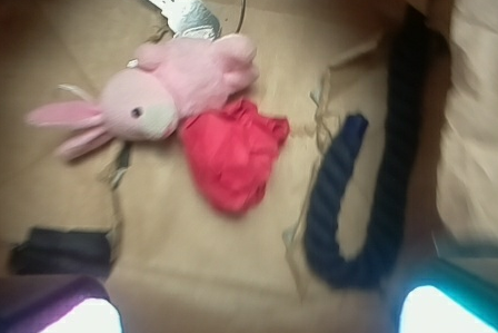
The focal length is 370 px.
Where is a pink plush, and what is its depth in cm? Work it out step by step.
Pixel: (180, 78)
Edges: (131, 65), (167, 135)
Size in pixels = √((167 − 131)² + (135 − 65)²) = 79 px
Actual size ≈ 4.2 cm
Depth = focal length × actual size / size in pixels = 370 × 4.2 / 79 = 19.7 cm
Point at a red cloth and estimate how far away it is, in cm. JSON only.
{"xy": [232, 145], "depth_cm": 17.7}
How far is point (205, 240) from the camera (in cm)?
20.8
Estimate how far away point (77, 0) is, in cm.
21.8
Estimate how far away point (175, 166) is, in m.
0.210
